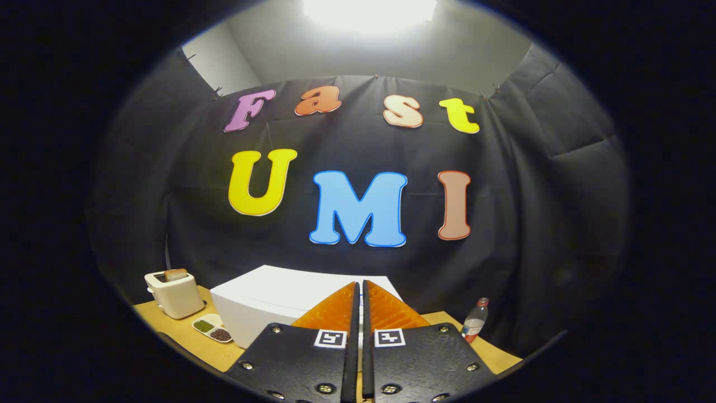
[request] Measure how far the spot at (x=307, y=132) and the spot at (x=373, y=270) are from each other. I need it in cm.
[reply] Around 64.4 cm.
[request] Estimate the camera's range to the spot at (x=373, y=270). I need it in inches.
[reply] About 22.5 in.
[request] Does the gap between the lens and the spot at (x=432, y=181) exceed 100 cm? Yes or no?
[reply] no
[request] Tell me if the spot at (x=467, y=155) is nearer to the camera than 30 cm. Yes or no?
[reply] no
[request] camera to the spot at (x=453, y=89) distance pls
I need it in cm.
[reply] 73.5 cm from the camera.
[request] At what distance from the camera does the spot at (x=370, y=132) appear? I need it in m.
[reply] Looks like 0.650 m.
